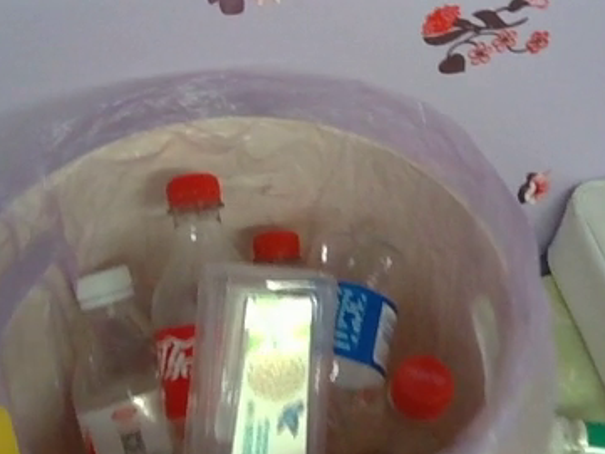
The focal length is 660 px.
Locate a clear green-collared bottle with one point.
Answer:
(255, 411)

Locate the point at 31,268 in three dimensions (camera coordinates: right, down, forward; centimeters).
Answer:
(-13.8, 2.1, 34.4)

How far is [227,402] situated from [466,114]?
38.5 centimetres

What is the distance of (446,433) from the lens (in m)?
0.34

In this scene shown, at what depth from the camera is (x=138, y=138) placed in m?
0.38

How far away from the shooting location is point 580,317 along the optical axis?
64.7 cm

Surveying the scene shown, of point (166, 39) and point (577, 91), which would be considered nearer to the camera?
point (166, 39)

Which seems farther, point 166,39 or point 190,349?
point 166,39

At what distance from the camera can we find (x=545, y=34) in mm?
534

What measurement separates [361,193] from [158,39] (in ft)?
0.58

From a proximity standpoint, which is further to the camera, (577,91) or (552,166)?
(552,166)

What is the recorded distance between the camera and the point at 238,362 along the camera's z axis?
0.28 m

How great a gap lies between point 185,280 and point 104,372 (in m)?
0.07

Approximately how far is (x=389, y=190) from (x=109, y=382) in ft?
0.65

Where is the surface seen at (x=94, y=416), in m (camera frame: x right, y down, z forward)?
(-0.114, 0.104, 0.372)

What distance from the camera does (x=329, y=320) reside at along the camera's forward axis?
295mm

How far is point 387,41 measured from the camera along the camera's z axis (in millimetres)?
499

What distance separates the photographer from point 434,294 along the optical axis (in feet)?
1.30
